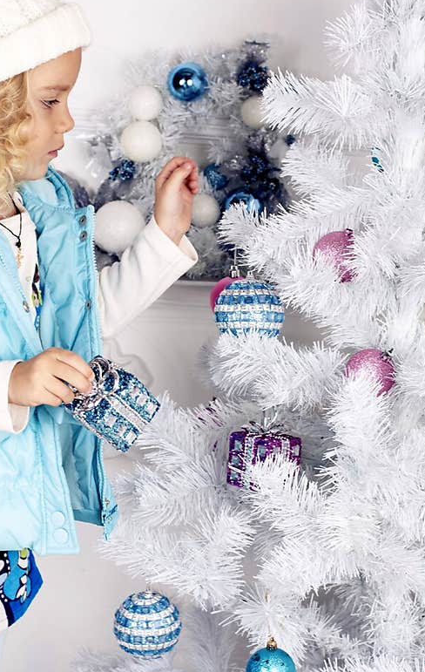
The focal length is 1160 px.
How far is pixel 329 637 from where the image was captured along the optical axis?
148 cm

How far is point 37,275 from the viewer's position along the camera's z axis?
143cm

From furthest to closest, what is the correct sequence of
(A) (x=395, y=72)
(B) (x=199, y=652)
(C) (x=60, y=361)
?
(B) (x=199, y=652), (A) (x=395, y=72), (C) (x=60, y=361)

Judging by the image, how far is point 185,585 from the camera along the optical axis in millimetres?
1451

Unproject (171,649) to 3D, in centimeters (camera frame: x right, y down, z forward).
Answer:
(-6, 43, 157)

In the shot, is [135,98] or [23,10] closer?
[23,10]

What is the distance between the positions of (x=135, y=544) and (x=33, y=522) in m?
0.23

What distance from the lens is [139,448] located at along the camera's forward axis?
5.76ft

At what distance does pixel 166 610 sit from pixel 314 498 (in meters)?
0.28

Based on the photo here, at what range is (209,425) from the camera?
5.05 feet

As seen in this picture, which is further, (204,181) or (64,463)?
(204,181)

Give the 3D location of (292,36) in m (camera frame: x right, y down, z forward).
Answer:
(0.12, -0.46, 1.82)

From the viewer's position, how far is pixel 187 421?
1.53m

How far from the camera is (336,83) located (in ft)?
4.49

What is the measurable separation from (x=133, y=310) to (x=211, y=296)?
0.17m

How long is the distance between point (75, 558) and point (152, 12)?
879mm

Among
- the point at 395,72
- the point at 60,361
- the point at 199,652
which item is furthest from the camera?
the point at 199,652

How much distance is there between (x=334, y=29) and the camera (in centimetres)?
139

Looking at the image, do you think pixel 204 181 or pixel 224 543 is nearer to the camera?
pixel 224 543

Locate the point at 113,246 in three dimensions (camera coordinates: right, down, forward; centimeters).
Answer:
(-14, -13, 169)

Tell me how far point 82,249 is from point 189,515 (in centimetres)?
37

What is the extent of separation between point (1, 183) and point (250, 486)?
1.54ft

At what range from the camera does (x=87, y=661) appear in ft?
5.58
